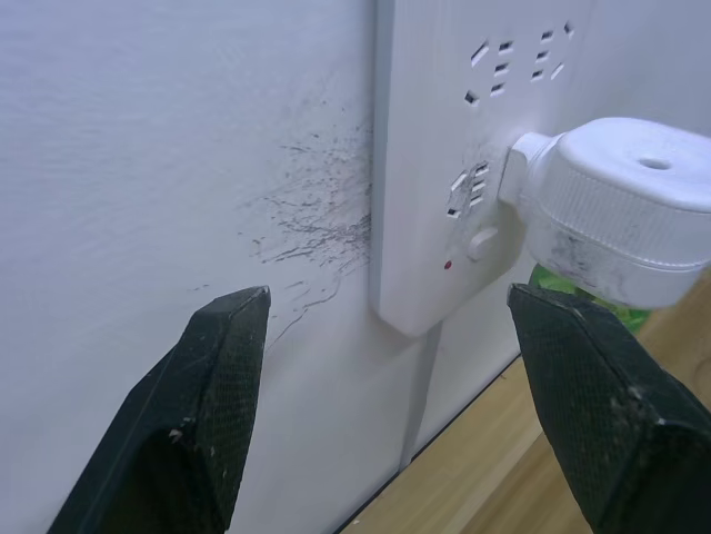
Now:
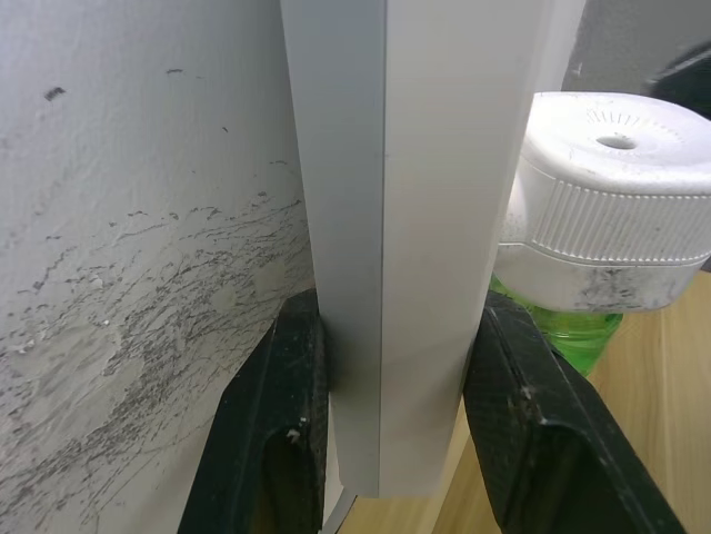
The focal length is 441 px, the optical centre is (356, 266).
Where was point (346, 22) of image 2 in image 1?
out of view
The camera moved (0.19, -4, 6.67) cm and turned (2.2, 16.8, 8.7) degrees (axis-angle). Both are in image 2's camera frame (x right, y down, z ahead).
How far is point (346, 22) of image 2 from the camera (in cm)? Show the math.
Match in image 1: out of view, so can't triangulate
Depth by eye ≈ 5.0 cm
